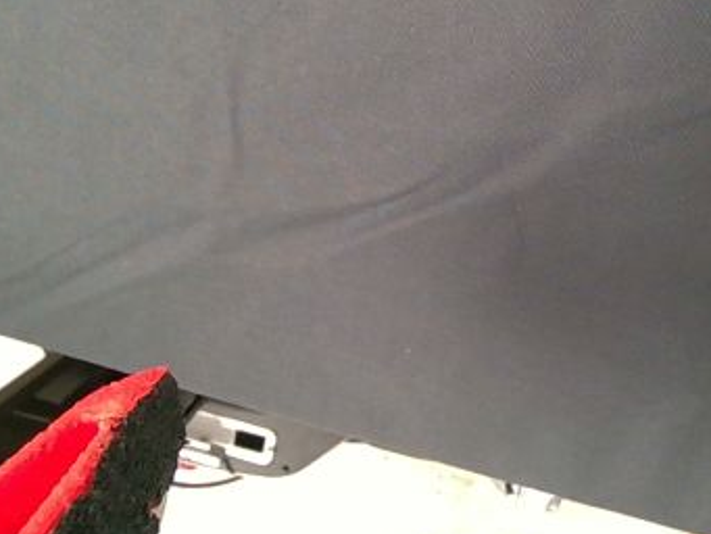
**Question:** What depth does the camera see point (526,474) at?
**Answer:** 9.7 in

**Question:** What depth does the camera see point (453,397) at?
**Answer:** 9.3 in

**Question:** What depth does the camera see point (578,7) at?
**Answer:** 6.9 in

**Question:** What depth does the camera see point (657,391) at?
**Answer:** 8.7 in

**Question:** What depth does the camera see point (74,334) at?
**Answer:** 9.9 in

